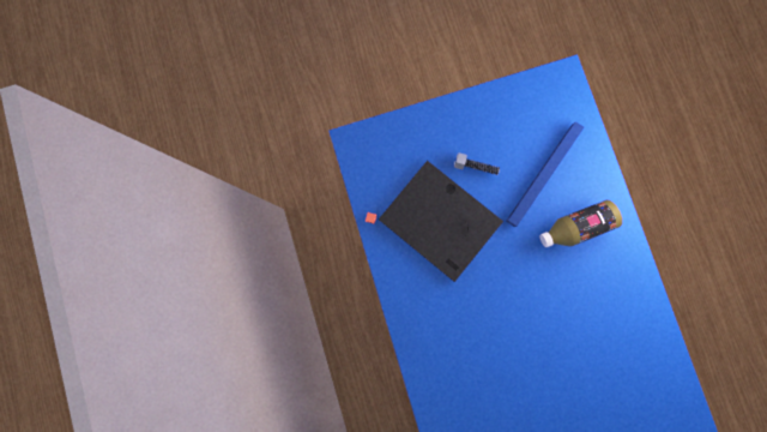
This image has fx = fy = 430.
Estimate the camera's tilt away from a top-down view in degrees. 6
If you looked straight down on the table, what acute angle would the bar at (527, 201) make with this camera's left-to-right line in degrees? 55
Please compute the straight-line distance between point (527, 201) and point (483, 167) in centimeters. 12.3
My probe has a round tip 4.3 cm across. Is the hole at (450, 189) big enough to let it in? No
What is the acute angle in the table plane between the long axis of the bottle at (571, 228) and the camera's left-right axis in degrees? 21
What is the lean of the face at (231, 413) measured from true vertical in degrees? 0
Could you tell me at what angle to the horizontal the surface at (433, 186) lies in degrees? 0
